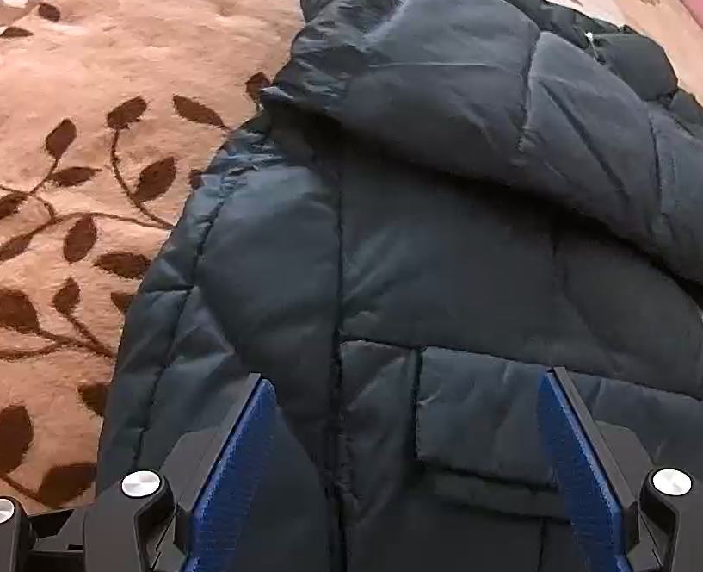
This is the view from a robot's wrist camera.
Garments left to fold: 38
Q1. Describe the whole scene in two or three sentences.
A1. A dark, quilted puffer jacket lies on a soft, peach-coloured fabric patterned with brown leaves and stems. Two gripper fingers with blue inner pads reach in from the bottom of the picture, over the jacket.

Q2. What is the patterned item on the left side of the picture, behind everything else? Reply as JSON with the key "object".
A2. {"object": "peach-coloured blanket with brown leaves"}

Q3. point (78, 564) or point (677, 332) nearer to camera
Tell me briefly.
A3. Point (78, 564) is in front.

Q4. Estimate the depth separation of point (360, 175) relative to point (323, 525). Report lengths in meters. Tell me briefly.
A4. About 0.069 metres further away.

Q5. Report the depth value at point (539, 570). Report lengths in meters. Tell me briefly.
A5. Close to 0.162 metres.

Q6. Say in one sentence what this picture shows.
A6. A gripper is held over a dark padded jacket spread out on a leaf-patterned blanket.

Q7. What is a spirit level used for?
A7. A spirit level is used to check whether a surface is perfectly horizontal or vertical.

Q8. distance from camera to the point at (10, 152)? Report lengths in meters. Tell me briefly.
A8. Depth: 0.217 metres.

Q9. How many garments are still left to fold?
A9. 38 garments

